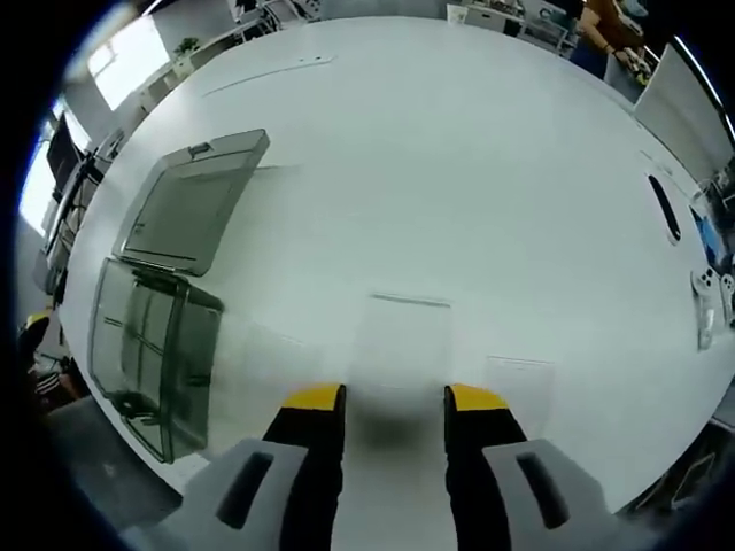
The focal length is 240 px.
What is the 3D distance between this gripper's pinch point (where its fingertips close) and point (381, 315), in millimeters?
39

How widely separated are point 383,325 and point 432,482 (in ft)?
0.334

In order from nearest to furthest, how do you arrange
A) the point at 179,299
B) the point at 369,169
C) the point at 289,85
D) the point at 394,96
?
the point at 179,299
the point at 369,169
the point at 394,96
the point at 289,85

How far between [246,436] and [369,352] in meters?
0.101

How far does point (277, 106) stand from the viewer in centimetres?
21.6

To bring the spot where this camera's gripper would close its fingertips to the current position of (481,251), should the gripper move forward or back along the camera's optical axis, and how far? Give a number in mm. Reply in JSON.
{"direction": "forward", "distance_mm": 20}

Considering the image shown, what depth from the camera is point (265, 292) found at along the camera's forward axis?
0.142 m

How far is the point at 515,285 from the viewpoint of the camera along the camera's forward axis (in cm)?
14.0

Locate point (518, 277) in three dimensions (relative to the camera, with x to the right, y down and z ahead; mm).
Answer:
(86, -2, 142)

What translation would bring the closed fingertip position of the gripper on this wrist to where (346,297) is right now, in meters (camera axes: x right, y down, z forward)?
(-0.035, -0.045, 0.012)

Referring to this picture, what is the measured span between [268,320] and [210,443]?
4.21 inches

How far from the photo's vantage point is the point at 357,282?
0.467 ft

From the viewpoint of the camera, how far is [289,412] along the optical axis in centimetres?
7.3

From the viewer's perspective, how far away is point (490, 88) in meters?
0.228

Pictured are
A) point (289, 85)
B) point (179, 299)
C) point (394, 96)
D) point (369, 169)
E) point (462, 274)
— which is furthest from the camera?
point (289, 85)

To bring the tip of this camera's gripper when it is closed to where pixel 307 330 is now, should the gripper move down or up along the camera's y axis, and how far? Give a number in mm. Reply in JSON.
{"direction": "up", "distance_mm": 27}

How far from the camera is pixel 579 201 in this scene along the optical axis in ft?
0.539

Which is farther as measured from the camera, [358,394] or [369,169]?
[369,169]

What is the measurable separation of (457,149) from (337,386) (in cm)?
19.6

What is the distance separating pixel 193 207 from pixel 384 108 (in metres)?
0.200

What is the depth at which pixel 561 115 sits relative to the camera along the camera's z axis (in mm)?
220

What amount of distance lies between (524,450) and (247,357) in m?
0.150

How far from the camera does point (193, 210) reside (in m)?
0.136

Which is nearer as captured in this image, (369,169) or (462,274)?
(462,274)

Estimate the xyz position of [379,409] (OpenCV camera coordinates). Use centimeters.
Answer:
(-0.4, 7.0, 11.9)

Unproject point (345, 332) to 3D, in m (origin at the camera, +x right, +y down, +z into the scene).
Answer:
(-0.023, 0.029, 0.133)

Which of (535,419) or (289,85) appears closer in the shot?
(535,419)
